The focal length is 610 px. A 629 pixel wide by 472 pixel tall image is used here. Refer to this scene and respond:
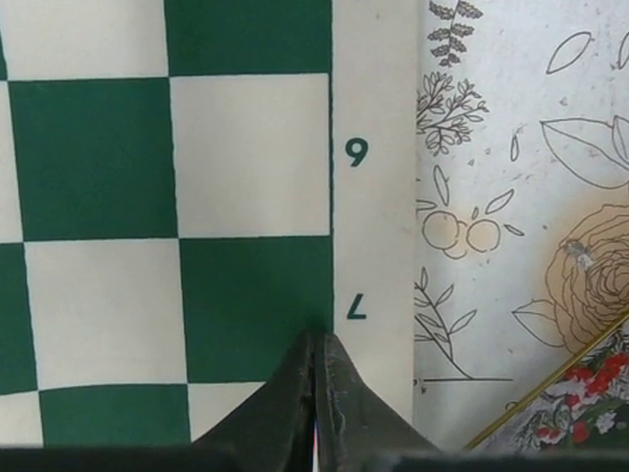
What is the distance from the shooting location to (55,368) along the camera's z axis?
153 mm

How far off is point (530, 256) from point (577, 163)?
0.97 inches

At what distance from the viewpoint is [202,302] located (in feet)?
0.49

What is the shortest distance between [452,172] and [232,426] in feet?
0.28

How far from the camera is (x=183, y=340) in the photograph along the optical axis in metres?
0.15

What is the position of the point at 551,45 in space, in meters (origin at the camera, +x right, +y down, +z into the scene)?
(0.054, -0.043, 0.141)

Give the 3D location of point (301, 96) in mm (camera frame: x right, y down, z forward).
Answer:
(-3, -32, 142)

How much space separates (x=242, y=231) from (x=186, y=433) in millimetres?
55

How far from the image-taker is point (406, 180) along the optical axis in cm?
14.5

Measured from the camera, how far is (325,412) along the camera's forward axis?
0.09m

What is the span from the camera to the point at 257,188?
145 mm

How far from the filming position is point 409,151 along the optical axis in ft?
0.47

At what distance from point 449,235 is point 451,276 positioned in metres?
0.01

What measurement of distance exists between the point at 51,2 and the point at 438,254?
10.6cm

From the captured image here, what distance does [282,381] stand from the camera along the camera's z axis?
0.11 meters

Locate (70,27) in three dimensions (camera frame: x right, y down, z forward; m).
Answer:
(-0.055, -0.047, 0.140)

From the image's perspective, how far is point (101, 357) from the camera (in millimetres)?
152

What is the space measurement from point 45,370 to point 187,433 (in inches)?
1.55
